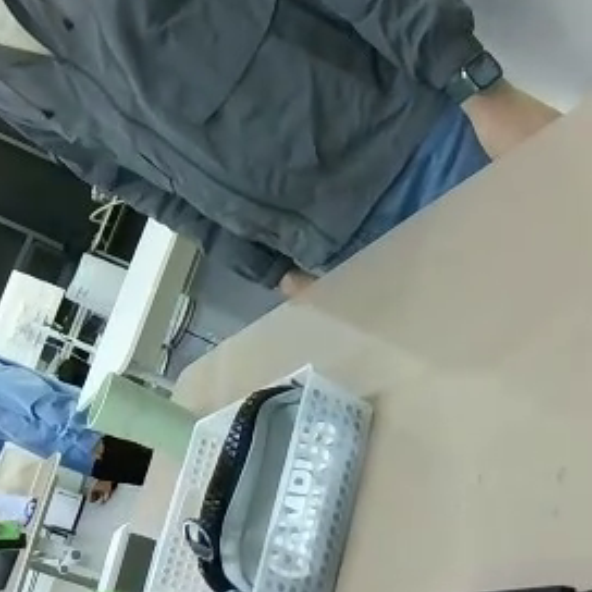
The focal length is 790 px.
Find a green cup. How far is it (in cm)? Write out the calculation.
Location: (129, 410)
Edge pixels: (133, 441), (150, 389)
Size in pixels = √((150 − 133)² + (441 − 389)²) = 55 px
True size ≈ 7.8 cm
Distance = focal length × true size ÷ size in pixels = 790 × 7.8 ÷ 55 = 112.0 cm
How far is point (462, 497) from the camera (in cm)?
53.5
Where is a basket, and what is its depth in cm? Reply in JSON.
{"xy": [307, 512], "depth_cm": 64.4}
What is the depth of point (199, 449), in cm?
90.0
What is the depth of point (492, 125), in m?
0.712
